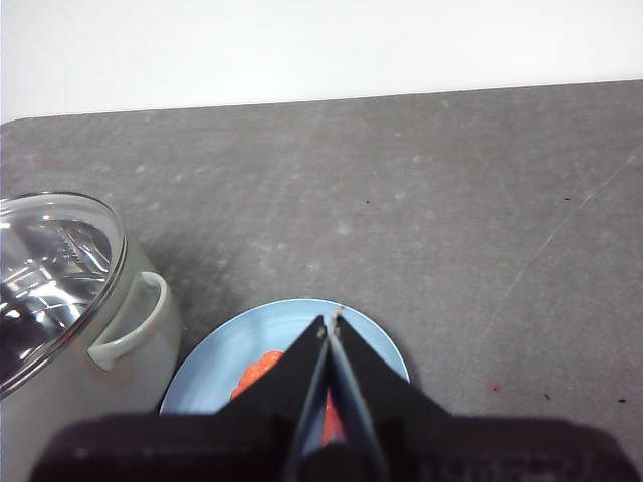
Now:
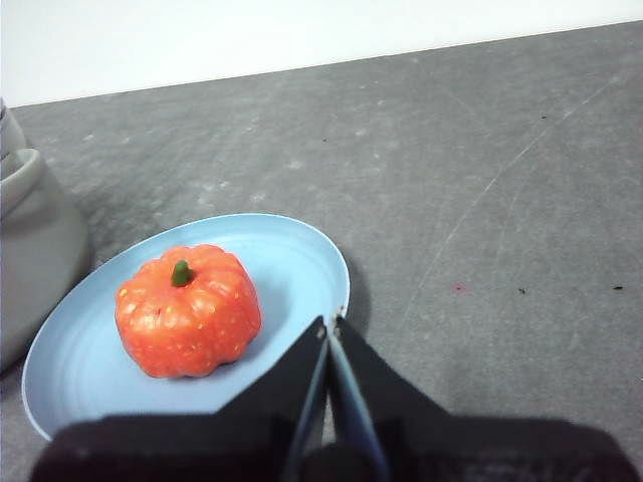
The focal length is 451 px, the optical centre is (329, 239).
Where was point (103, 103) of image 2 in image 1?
[144, 124]
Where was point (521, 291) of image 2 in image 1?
[546, 397]
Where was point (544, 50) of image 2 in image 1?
[568, 108]
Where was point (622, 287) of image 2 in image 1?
[625, 400]
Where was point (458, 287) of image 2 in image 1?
[495, 387]
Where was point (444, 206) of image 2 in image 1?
[480, 296]
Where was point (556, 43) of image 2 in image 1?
[579, 99]
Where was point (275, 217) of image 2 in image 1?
[339, 305]
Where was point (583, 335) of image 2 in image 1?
hidden
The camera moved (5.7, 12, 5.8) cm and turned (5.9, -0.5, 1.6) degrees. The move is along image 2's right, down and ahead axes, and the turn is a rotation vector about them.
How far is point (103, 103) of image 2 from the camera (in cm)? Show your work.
Match in image 1: (144, 124)
Lens distortion: small
With the camera's turn undone = (144, 124) rotated by (-5.9, 0.5, -1.6) degrees = (150, 178)
Shift in y = 178 - 103 = 75 px
Pixels from centre = 178 - 239 = -61 px
Depth = (focal length * move down - pixels from centre * move ahead) / shift = (451 * 12 - (-61) * 5.8) / 75 = (5412 - (-353.8)) / 75 = 5765.8 / 75 = 76.9 cm
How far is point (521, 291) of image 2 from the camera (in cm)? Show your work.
Match in image 1: (546, 397)
Lens distortion: small
With the camera's turn undone = (546, 397) rotated by (-5.9, 0.5, -1.6) degrees = (565, 446)
Shift in y = 446 - 291 = 155 px
Pixels from centre = 446 - 239 = 207 px
Depth = (focal length * move down - pixels from centre * move ahead) / shift = (451 * 12 - 207 * 5.8) / 155 = (5412 - 1200.6) / 155 = 4211.4 / 155 = 27.2 cm
